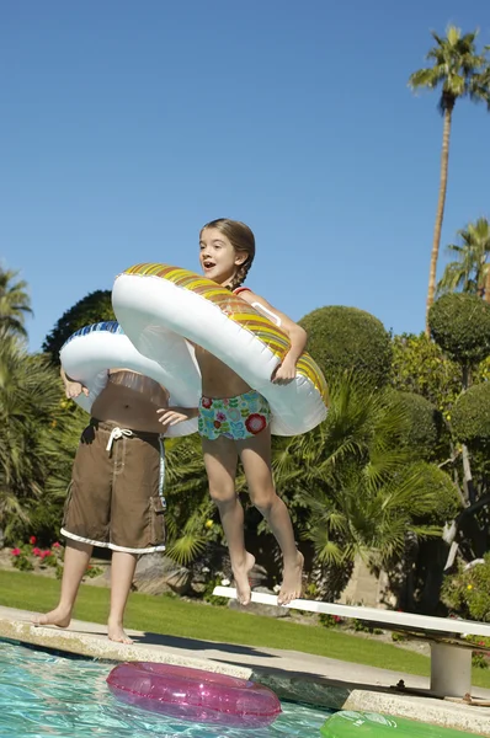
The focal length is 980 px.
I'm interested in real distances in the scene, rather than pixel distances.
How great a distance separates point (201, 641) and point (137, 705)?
2.59 m

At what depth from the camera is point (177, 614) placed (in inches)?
440

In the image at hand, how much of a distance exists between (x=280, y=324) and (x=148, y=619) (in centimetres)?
581

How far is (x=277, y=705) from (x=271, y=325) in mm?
1890

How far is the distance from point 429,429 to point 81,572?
8.85 meters

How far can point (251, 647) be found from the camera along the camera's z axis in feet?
24.6

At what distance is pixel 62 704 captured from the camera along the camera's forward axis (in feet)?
15.8

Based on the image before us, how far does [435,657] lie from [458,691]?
0.76 ft

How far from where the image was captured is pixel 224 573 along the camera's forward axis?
13.9 meters

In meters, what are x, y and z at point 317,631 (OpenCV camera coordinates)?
(0.85, 3.10, 11.52)

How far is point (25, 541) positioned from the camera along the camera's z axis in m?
15.5

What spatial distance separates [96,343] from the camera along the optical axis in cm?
610

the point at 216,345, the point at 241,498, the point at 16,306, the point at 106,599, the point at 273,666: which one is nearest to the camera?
the point at 216,345

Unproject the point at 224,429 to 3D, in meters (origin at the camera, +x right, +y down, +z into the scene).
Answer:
(-0.11, 0.32, 5.19)

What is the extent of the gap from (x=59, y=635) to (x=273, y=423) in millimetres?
1916

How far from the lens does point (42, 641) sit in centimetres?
591

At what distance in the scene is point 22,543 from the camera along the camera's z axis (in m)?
15.1

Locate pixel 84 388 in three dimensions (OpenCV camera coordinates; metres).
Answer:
(-1.06, 0.13, 6.43)

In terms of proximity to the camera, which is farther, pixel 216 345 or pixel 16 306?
pixel 16 306

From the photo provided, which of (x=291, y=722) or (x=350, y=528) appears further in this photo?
(x=350, y=528)

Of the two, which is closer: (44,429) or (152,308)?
(152,308)

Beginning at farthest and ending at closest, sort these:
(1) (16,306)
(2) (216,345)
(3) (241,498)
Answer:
(1) (16,306) → (3) (241,498) → (2) (216,345)

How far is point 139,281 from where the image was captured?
491 centimetres
